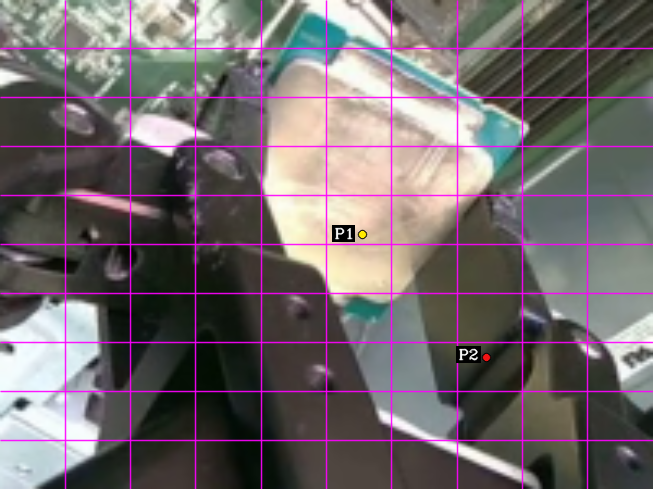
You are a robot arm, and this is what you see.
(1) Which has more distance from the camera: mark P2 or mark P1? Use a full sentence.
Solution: As for mark P1 and mark P2, the farther away is mark P1.
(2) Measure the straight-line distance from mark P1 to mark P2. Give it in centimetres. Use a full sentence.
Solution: From mark P1 to mark P2 it is 3.6 centimetres.
